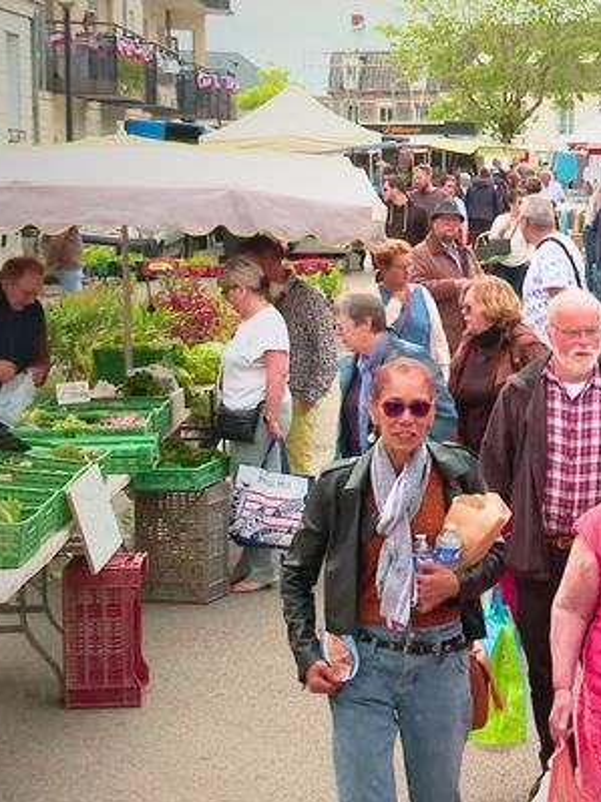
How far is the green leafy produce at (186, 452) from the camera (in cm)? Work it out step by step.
Edges: (160, 452), (222, 454)
Real size: about 35.1 cm
Size in pixels = sqrt((222 - 160)^2 + (454 - 452)^2) = 62 px
Focal length: about 1730 px
Distance = focal length * real size / size in pixels = 1730 * 35.1 / 62 = 979.4 cm
